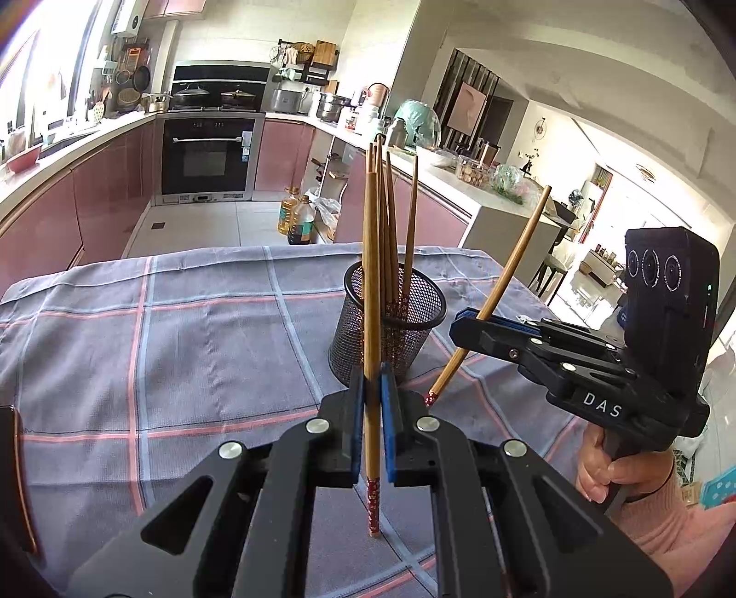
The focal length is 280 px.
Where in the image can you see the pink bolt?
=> Not in view.
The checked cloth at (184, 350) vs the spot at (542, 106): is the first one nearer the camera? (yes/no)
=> Yes.
